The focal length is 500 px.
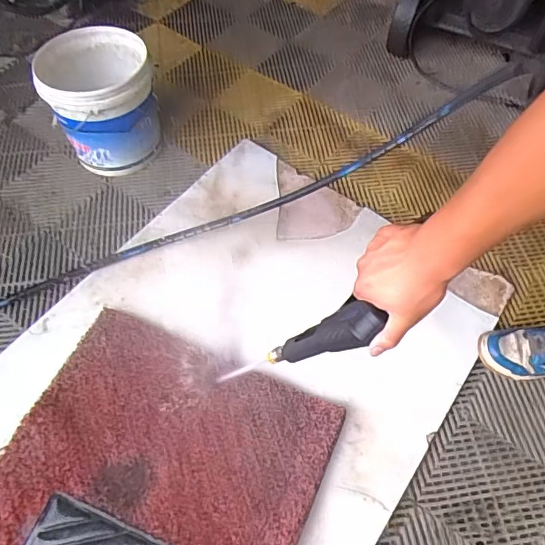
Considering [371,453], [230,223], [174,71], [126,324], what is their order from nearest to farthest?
1. [371,453]
2. [126,324]
3. [230,223]
4. [174,71]

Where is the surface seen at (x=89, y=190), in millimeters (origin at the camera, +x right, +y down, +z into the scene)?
(-475, -213, 1293)

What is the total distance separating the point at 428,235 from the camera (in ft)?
1.599

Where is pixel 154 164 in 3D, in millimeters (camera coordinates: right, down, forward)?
(-315, -288, 1320)

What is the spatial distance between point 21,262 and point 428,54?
1.380 meters

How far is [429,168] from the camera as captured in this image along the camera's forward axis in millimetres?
1365

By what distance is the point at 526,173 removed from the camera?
1.276 ft

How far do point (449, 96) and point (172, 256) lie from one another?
1014mm

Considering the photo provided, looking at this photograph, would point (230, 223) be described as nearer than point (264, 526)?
No

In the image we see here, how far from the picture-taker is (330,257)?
1.184 meters

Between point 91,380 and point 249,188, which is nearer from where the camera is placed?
point 91,380

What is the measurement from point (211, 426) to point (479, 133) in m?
1.142

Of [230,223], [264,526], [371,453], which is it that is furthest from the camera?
[230,223]

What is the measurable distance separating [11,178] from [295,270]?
804 mm

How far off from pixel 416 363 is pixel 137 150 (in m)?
0.856

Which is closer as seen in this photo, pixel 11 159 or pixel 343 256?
pixel 343 256

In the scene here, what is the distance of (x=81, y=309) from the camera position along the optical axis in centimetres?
108.1

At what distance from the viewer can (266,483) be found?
86.6 centimetres

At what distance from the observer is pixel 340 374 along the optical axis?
98.4 centimetres

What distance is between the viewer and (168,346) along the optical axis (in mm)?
988

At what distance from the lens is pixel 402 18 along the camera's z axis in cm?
150.9

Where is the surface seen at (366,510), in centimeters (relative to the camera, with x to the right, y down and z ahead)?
(16.4, 41.5, 86.8)

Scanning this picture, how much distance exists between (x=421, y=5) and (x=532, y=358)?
1.048 meters
